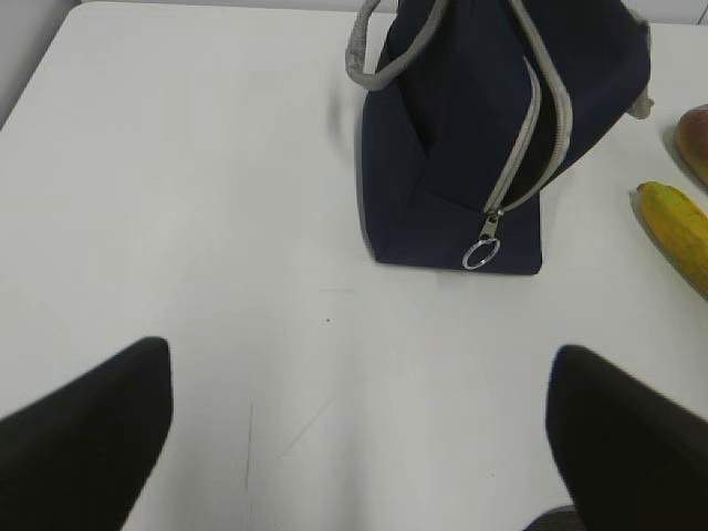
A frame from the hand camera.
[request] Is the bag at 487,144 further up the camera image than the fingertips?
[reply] Yes.
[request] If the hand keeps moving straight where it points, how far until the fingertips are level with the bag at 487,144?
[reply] 21.9 centimeters along the approach axis.
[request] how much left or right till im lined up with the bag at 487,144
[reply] 7.4 centimeters right, roughly.
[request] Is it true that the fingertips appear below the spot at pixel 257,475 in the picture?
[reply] No.
